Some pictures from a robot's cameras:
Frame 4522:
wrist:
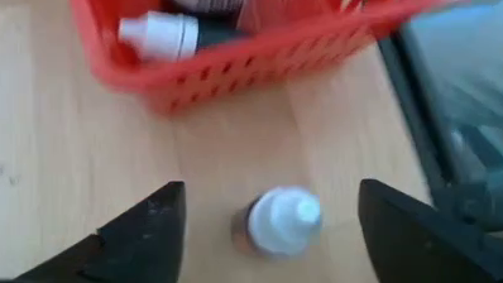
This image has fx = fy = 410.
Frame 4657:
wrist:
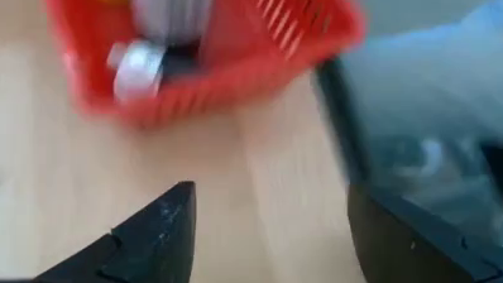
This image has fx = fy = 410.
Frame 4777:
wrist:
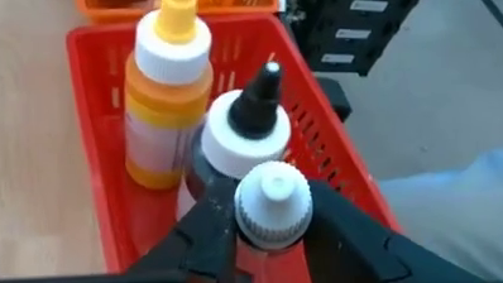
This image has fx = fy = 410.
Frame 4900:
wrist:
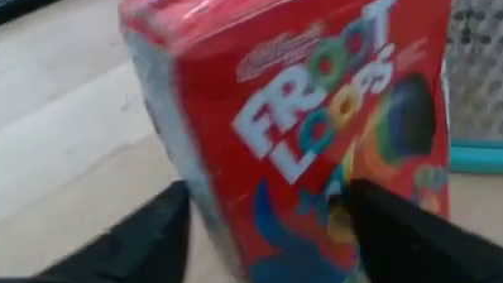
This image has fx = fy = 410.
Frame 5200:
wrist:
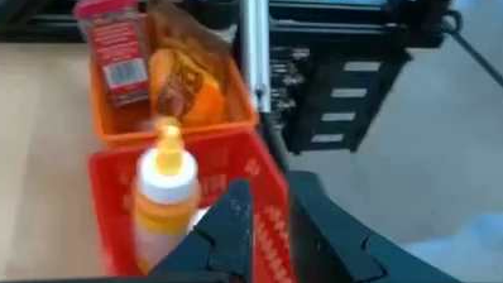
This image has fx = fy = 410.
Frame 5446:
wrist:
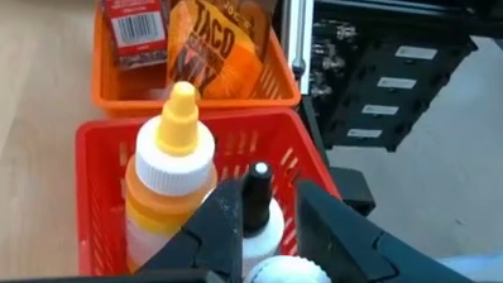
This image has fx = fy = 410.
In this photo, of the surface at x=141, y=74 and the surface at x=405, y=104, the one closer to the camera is the surface at x=141, y=74.
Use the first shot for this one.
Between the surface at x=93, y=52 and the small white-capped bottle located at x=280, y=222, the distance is 5.9 centimeters.
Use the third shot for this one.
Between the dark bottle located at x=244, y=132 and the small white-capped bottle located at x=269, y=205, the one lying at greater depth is the dark bottle.
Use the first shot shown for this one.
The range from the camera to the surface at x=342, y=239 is 14.6 centimeters.
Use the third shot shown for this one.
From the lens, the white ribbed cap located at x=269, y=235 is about 8.8 centimeters away.
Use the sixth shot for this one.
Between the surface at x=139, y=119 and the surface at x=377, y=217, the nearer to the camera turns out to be the surface at x=139, y=119.
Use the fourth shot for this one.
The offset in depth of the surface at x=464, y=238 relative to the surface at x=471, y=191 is -11.0 centimeters.
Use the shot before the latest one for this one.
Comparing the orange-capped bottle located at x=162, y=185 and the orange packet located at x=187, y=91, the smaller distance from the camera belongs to the orange-capped bottle.
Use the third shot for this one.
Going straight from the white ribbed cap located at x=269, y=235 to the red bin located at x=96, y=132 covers 10.5 centimeters.
